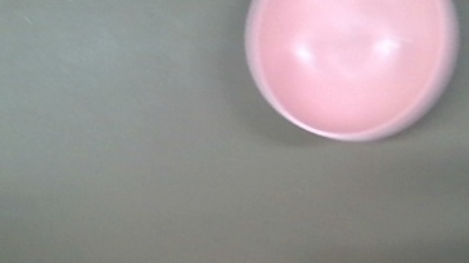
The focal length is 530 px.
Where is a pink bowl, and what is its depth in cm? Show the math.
Location: (351, 18)
Edges: (246, 37), (456, 37)
Apparent size = 456 - 246 = 210 px
Actual size: about 14.4 cm
Depth = focal length * actual size / apparent size = 530 * 14.4 / 210 = 36.3 cm
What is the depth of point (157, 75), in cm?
43.1
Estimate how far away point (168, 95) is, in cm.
43.3
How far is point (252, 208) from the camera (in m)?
0.437
